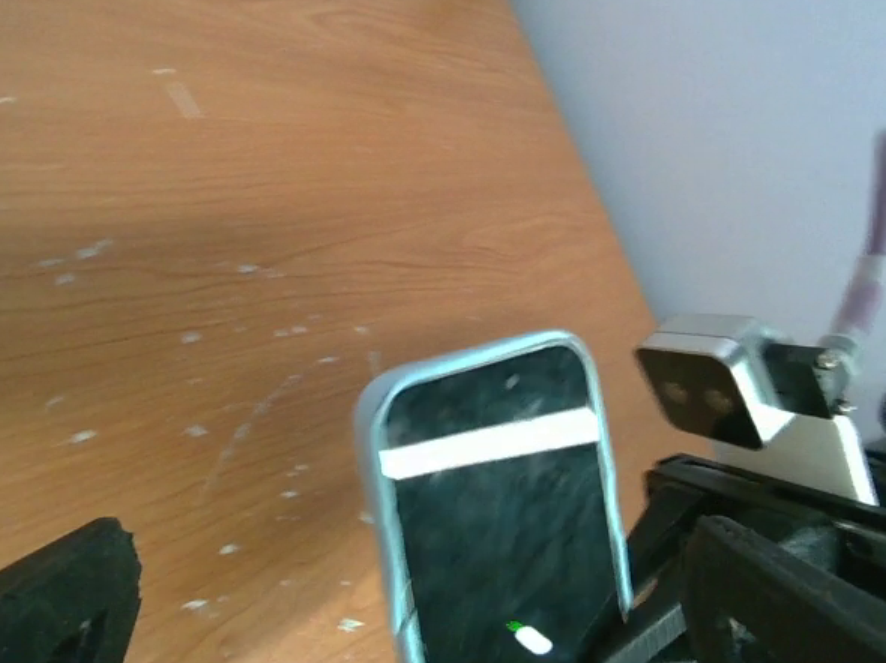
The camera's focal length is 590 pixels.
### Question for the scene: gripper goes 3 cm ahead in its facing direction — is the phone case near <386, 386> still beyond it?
Yes.

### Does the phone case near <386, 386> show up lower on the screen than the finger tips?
No.

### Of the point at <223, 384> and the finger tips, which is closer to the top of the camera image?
The point at <223, 384>.

